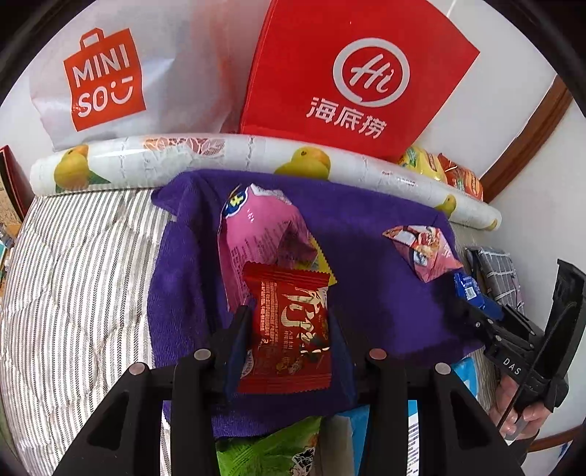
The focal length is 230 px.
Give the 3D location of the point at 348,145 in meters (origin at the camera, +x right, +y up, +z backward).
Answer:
(0.073, 0.134, -0.249)

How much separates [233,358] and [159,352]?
0.069m

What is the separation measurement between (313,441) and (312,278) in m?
0.102

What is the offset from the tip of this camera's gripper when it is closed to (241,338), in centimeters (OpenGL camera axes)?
(-2.0, -0.1, 4.2)

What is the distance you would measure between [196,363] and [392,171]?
266mm

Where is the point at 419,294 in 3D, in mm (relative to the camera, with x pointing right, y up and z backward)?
(155, -49, -234)

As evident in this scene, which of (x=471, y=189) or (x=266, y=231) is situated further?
(x=471, y=189)

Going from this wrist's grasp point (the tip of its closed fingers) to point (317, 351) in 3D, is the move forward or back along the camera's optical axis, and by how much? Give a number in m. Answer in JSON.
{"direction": "back", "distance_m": 0.024}

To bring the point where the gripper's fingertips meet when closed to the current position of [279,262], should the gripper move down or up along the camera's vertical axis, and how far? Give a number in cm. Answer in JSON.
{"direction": "up", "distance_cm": 2.9}

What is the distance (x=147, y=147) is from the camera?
0.510 ft

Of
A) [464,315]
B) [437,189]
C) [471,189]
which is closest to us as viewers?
[464,315]

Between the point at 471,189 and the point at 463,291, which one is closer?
the point at 463,291

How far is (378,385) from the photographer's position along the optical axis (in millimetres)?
61

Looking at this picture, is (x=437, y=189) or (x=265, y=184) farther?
(x=437, y=189)

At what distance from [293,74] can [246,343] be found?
225 mm

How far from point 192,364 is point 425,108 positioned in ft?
1.043

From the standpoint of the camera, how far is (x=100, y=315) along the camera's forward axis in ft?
0.436

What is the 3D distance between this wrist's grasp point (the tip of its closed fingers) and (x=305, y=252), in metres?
0.053

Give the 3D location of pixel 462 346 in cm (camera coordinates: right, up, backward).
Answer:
(20.0, -10.7, -18.7)

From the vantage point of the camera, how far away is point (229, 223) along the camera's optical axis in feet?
0.495

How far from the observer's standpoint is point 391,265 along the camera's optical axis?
0.242m

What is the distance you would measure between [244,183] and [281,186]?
37 millimetres

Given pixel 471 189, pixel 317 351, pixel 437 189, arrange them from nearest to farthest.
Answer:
pixel 317 351 < pixel 437 189 < pixel 471 189

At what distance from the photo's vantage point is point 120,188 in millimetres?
181

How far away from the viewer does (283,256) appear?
15.2 centimetres

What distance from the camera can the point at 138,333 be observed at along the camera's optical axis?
0.461ft

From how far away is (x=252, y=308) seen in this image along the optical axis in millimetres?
112
